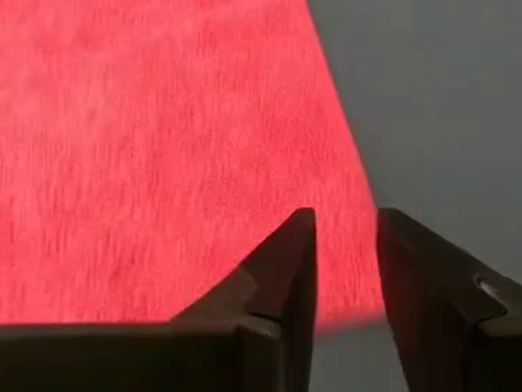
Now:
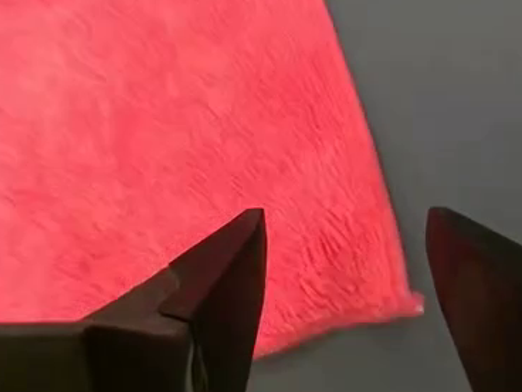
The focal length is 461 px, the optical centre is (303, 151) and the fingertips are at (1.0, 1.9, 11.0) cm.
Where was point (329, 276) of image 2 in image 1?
[326, 286]
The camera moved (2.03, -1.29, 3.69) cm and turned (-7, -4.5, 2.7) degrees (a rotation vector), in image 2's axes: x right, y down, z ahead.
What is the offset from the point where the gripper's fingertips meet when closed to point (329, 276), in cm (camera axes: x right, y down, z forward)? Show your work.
Match in image 1: (326, 286)
Lens distortion: small
Without the rotation = (326, 286) rotated by (7, 4.5, -2.7) degrees = (366, 225)
Disparity in y = 225 - 276 = -51 px
Pixels from centre = 225 - 151 = 74 px
Depth = (focal length · move down - pixels from centre · move ahead) / disparity = (461 · (-1.29) - 74 · 3.69) / (-51) = (-594.69 - 273.06) / (-51) = -867.75 / (-51) = 17.0 cm
Right of the camera = (x - centre x) · depth / focal length = (329 - 303) · 17.0 / 461 = 1.0 cm
Down from the camera = (y - centre y) · depth / focal length = (276 - 151) · 17.0 / 461 = 4.6 cm
Offset = (right, down, depth) - fingertips = (1.0, 4.6, 17.0) - (1.0, 1.9, 11.0) = (0.0, 2.7, 6.0) cm
Would closing now pinch that exact spot? no
